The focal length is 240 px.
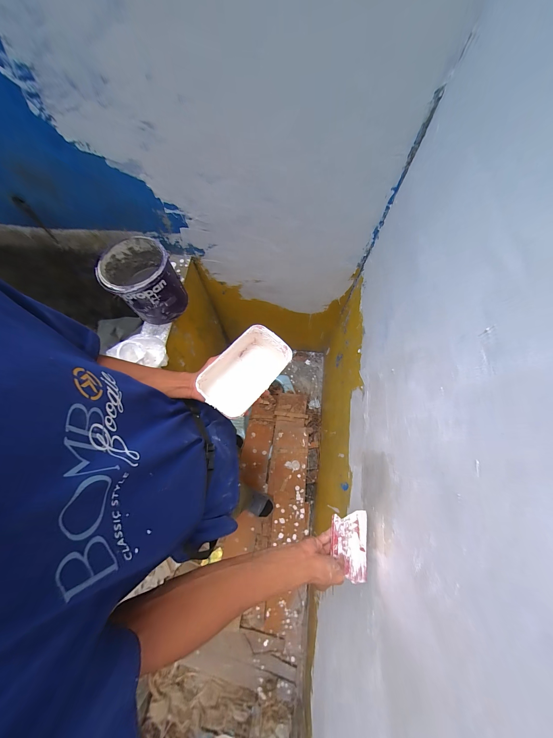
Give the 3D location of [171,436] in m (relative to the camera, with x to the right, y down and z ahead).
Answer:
(-0.172, 0.110, 0.393)

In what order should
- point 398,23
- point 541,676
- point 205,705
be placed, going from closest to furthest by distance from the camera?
point 541,676, point 398,23, point 205,705

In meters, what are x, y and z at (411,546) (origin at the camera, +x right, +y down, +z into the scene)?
(0.219, 0.286, 0.388)

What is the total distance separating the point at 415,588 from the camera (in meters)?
0.370

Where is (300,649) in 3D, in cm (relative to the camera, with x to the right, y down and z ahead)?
(11.1, 129.3, 111.0)

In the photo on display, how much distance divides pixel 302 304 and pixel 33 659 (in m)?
1.094

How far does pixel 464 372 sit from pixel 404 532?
0.965 feet

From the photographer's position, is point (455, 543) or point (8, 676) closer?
point (8, 676)

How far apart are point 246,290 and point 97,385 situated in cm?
83.5

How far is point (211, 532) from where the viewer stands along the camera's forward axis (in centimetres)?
48.4

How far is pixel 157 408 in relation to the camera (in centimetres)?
42.0

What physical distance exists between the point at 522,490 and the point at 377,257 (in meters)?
0.742

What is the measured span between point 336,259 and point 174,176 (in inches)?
21.62

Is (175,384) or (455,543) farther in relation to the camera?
(175,384)

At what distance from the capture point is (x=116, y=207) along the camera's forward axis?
710 mm

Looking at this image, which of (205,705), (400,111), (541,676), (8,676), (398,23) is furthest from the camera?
(205,705)

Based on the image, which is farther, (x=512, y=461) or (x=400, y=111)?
(x=400, y=111)

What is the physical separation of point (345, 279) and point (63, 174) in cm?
89.3

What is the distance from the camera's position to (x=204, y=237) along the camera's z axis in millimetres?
800

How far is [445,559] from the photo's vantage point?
0.315m

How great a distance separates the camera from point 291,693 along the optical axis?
41.14 inches

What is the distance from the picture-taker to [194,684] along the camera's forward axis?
1.045m

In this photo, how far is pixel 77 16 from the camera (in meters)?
0.411
